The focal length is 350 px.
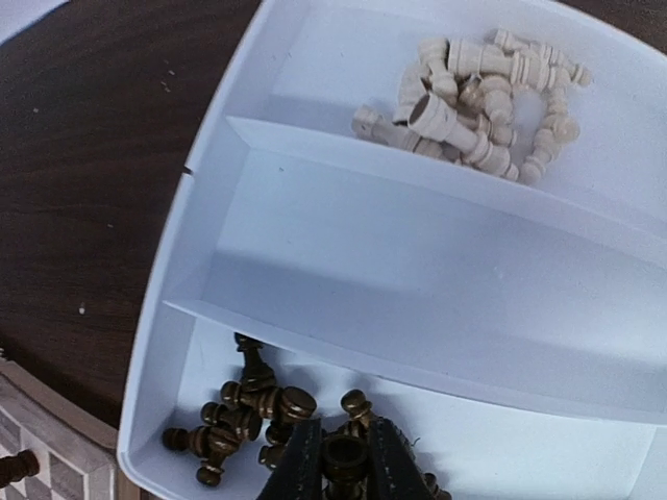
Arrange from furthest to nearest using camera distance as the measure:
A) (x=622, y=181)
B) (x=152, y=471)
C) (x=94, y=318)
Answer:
(x=94, y=318) > (x=622, y=181) > (x=152, y=471)

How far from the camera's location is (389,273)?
0.151m

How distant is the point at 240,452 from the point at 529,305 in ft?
0.496

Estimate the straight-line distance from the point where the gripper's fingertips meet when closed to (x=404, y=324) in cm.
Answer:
6.5

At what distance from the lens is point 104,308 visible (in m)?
0.167

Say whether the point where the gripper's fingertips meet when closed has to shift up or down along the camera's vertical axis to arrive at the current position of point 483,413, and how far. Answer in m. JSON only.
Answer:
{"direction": "down", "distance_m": 0.020}

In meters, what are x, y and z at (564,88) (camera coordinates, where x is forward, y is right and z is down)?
(0.147, 0.119, -0.084)

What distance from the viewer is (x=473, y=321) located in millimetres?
145

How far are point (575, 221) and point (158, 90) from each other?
0.237 meters

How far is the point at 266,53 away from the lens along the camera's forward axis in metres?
0.149

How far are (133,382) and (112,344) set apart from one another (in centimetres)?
6.4

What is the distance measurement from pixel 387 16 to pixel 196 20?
127mm

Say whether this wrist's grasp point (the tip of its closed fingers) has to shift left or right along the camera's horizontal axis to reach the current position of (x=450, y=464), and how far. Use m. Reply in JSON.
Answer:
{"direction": "right", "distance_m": 0.050}

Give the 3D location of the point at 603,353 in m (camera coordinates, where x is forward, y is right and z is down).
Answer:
(0.135, 0.131, 0.053)

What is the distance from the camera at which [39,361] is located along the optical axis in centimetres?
16.8

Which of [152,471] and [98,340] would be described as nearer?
[152,471]

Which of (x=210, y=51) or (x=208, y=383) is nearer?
(x=208, y=383)

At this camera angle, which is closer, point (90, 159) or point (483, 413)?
point (483, 413)

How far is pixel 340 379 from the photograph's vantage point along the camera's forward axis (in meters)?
0.147

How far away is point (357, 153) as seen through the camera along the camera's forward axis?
5.46 inches

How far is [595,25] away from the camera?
0.399ft

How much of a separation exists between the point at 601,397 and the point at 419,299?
0.111 metres

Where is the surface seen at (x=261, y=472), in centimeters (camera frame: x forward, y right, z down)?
(14.2, -3.7, 10.7)

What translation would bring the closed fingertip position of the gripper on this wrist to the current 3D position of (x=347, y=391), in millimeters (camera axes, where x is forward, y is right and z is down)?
(54, 2, 8)

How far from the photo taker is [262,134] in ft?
0.478

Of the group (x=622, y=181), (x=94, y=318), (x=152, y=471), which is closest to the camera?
(x=152, y=471)

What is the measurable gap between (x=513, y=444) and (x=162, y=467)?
162 mm
